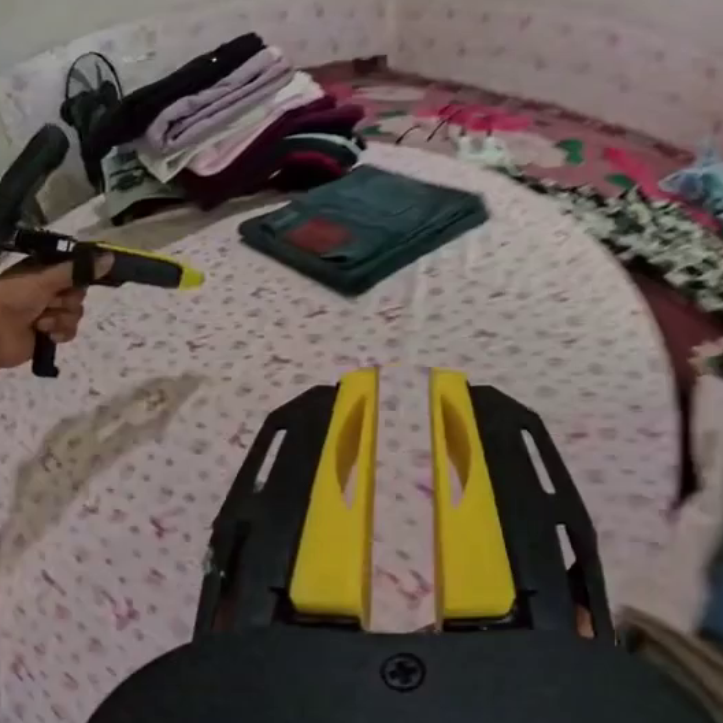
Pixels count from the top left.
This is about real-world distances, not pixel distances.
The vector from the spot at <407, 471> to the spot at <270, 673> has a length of 20.9 cm.
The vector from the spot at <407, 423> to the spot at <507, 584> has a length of 21.2 cm.
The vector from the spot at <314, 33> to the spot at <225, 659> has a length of 320.8 cm.
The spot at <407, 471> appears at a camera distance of 24.6 cm.
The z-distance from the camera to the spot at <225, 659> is 4.5 cm.
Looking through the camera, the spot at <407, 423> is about 27.0 cm away.
